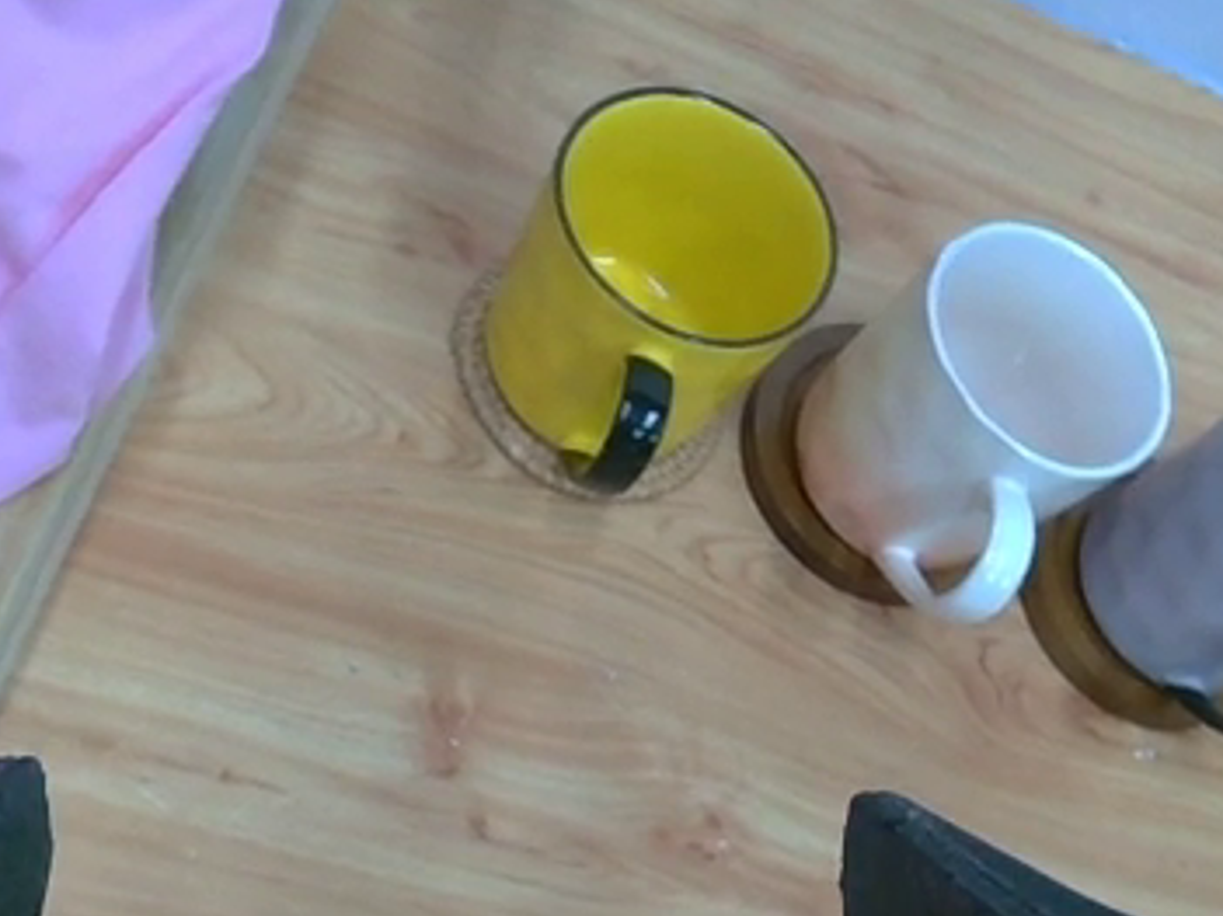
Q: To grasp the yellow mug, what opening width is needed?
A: 8.0 cm
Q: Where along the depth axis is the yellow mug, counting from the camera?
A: 45.6 cm
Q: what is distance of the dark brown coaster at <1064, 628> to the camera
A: 48.6 cm
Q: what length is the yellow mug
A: 11.4 cm
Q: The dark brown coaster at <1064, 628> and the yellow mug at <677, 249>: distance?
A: 19.4 cm
